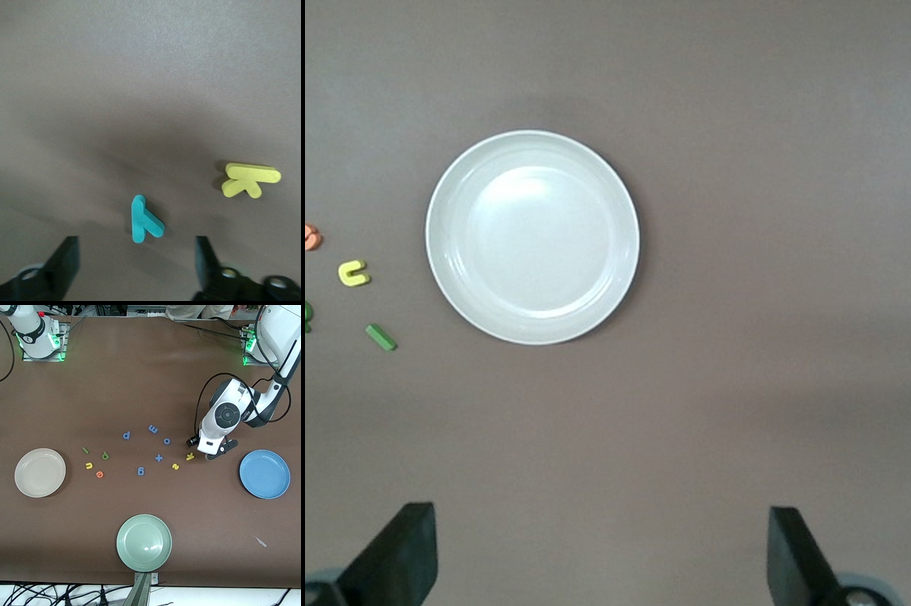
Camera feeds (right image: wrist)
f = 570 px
Tell me if the beige plate at pixel (532, 237) would slide into a 9 centimetres opening without touching the sides.
(A) Yes (B) No
B
What depth does the camera see the beige plate at pixel (532, 237) at?
(A) 102.8 centimetres (B) 194.0 centimetres (C) 28.9 centimetres (D) 54.5 centimetres
D
